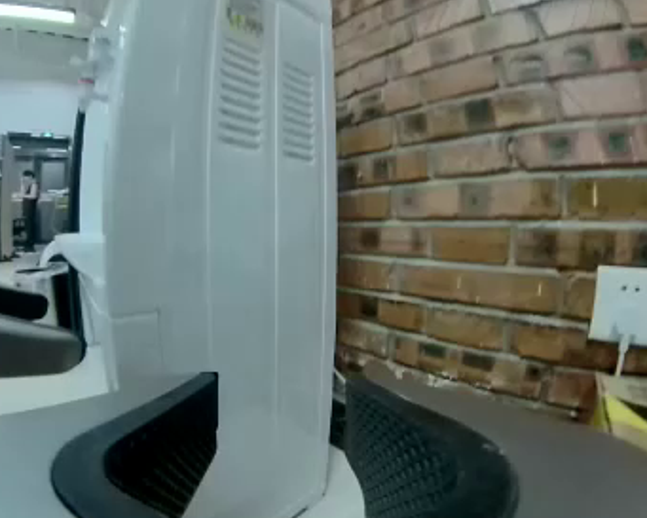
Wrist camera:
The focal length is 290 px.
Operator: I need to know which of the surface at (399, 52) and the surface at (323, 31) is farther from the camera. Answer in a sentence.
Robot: The surface at (399, 52) is the farther one.
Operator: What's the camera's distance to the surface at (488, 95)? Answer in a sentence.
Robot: Its depth is about 34.8 centimetres.
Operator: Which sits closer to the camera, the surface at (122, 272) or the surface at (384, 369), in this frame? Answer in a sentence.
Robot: The surface at (122, 272) is closest.
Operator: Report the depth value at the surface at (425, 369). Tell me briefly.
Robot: Estimated at 45.4 centimetres.
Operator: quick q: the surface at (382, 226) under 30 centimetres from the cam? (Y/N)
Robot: N
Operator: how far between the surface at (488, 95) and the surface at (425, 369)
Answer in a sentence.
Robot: I get 42.2 centimetres.
